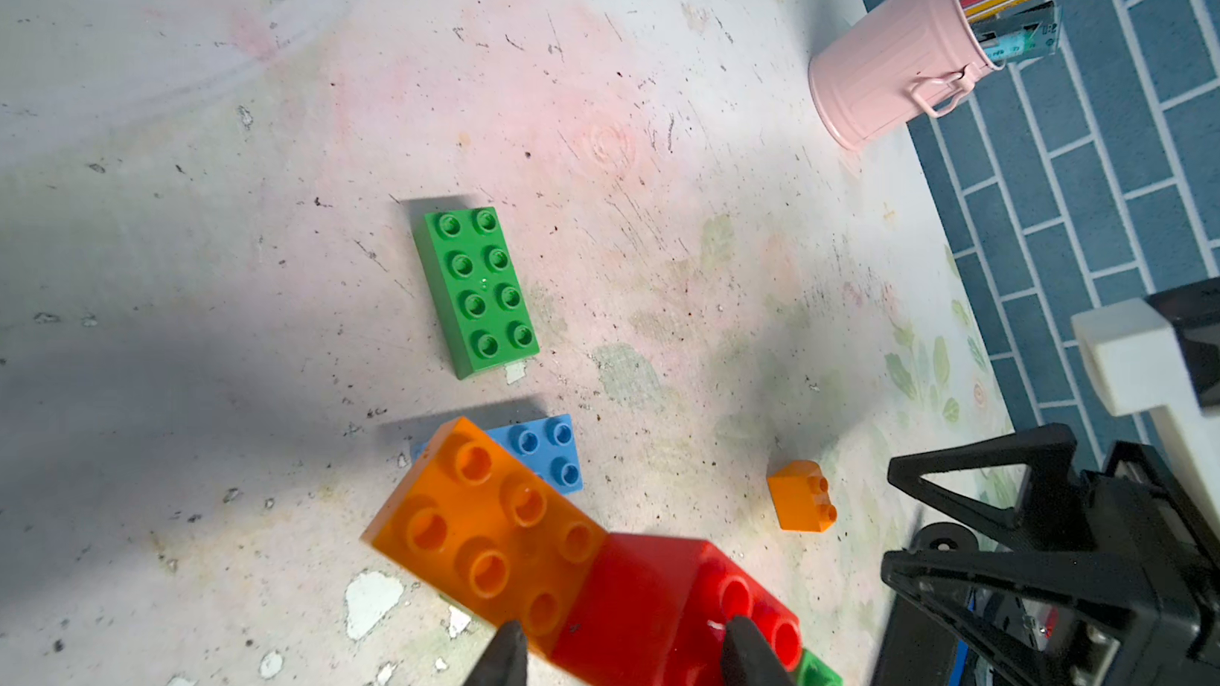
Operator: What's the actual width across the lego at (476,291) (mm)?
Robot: 35mm
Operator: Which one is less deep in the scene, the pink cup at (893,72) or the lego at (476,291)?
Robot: the lego
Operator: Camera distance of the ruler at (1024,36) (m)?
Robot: 0.379m
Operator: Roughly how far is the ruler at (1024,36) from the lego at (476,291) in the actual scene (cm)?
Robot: 45.0cm
